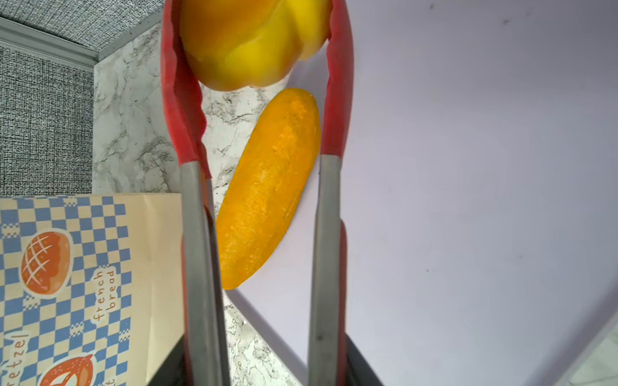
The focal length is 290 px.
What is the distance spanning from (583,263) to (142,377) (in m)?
0.41

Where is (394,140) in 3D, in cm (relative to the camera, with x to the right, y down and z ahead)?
(6.7, -4.1, 24.6)

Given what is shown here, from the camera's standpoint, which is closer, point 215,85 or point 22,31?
point 215,85

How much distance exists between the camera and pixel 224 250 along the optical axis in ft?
0.91

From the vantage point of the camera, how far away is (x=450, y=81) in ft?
0.74

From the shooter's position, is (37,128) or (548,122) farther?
(37,128)

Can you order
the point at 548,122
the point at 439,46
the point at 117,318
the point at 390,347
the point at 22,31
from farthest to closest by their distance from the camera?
the point at 22,31, the point at 117,318, the point at 390,347, the point at 439,46, the point at 548,122

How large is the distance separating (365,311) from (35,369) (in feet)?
0.97

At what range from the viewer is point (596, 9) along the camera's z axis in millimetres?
190

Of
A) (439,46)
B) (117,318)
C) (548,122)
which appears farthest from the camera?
(117,318)

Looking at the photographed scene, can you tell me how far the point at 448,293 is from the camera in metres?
0.23

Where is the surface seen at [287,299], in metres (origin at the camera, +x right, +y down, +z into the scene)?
(-0.025, 0.104, 0.303)

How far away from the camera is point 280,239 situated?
289 mm

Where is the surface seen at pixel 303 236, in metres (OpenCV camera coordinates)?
(-0.008, 0.040, 0.290)

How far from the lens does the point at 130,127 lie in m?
0.49

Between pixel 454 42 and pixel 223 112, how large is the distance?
255mm

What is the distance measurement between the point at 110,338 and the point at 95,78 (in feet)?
1.82

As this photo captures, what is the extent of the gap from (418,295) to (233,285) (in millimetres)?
169

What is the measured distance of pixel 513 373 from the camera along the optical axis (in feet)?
0.69

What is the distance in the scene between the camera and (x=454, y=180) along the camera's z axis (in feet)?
0.74

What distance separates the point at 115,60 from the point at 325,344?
66.6 cm

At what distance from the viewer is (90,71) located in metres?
0.64
